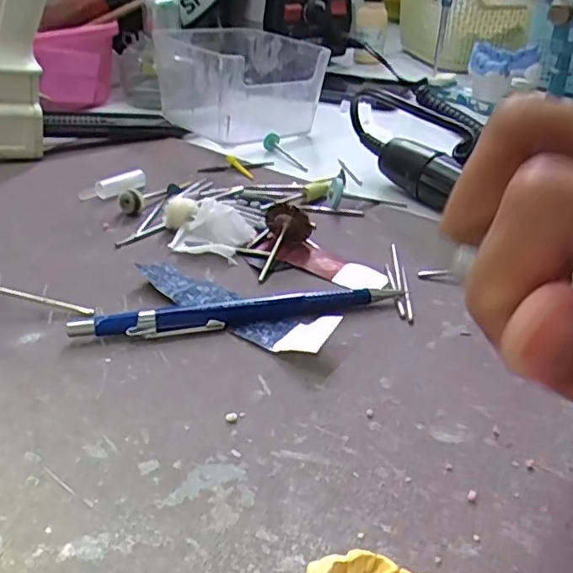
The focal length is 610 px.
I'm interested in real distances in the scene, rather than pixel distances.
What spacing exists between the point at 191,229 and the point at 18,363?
0.378 ft

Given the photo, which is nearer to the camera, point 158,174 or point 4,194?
point 4,194

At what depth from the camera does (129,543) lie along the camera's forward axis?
0.532 feet

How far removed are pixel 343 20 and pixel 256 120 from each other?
0.914ft

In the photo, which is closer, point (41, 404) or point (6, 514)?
point (6, 514)

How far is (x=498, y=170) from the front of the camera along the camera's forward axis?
0.460ft

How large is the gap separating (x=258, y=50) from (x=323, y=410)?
365 mm

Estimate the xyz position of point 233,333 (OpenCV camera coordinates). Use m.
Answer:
(-0.021, 0.019, 0.241)

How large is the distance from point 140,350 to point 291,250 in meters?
0.098

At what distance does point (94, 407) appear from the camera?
0.204m

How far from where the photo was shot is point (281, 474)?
18.3 cm

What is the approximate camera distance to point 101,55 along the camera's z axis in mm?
492

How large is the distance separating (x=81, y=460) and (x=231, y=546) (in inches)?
2.18

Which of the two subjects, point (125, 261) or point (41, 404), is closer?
point (41, 404)

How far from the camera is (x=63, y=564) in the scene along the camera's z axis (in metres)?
0.156

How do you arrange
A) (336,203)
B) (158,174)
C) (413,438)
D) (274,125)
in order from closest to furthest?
(413,438) < (336,203) < (158,174) < (274,125)

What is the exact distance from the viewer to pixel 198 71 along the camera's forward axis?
1.322 ft

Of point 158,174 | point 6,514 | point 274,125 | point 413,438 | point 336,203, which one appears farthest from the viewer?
point 274,125

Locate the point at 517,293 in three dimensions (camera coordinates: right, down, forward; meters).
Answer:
(0.046, 0.001, 0.120)

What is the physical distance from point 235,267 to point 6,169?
19.4cm

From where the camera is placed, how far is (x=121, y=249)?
297 mm

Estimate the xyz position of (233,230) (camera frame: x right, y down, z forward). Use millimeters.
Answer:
(-26, -28, 301)

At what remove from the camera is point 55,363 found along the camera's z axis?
22.2cm
